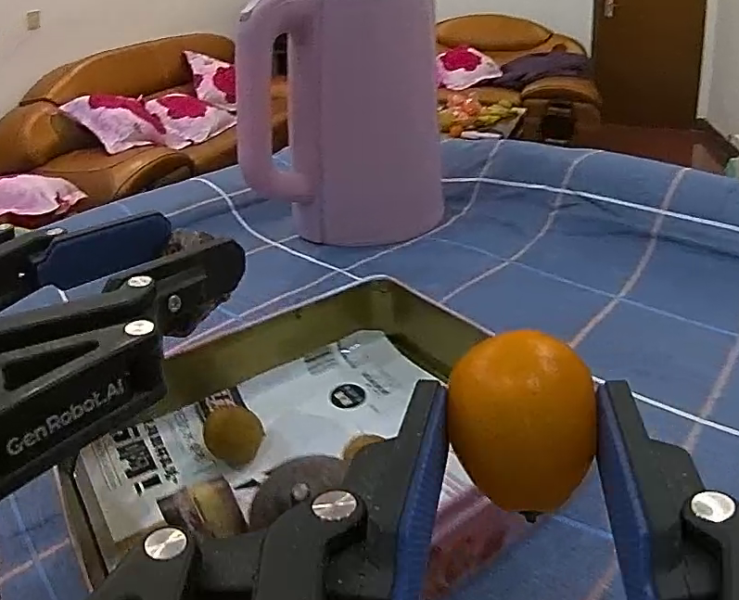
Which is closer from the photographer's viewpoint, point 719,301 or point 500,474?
point 500,474

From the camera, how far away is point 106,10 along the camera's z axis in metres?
2.68

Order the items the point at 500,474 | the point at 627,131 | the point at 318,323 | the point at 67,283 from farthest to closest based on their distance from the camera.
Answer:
the point at 627,131 → the point at 318,323 → the point at 67,283 → the point at 500,474

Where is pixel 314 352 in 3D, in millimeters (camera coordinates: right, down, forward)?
(-31, 29, 316)

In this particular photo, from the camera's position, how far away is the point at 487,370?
11.3 cm

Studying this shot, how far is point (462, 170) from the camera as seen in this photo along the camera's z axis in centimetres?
53.2

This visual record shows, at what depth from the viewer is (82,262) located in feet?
0.62

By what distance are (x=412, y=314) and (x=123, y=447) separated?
6.73 inches

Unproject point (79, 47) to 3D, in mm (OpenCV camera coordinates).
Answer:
(-1651, -1256, 2574)

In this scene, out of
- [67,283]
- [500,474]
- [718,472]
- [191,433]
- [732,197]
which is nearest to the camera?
[500,474]

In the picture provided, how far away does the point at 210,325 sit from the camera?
1.212 ft

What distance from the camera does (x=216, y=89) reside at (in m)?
2.90

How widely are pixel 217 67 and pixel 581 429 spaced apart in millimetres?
3333

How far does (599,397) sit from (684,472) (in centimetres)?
2.9

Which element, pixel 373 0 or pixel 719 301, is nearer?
pixel 719 301

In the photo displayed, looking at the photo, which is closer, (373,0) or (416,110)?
(373,0)

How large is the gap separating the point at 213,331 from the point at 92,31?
10.055 feet

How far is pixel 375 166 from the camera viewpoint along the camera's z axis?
1.474ft

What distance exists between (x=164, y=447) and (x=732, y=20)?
4175 mm

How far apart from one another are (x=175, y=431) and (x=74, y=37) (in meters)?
3.06

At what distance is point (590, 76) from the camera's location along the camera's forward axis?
10.743 ft

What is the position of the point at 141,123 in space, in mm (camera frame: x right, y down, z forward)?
(-1011, -705, 2224)

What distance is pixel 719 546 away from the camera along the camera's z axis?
0.202ft
